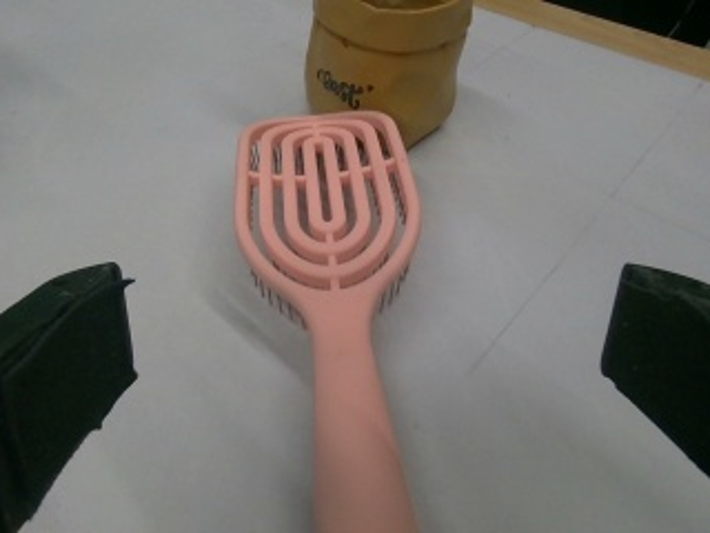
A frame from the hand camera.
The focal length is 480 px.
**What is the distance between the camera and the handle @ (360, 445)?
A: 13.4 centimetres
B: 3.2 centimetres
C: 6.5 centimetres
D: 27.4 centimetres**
A: 13.4 centimetres

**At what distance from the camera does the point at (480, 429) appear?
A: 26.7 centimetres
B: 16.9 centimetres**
B: 16.9 centimetres

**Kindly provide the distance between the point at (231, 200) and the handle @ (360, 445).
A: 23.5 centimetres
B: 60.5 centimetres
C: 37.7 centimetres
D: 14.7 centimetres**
D: 14.7 centimetres

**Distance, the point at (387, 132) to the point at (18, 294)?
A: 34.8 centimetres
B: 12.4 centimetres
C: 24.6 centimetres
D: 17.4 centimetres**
D: 17.4 centimetres

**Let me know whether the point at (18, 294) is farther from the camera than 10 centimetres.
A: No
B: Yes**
B: Yes

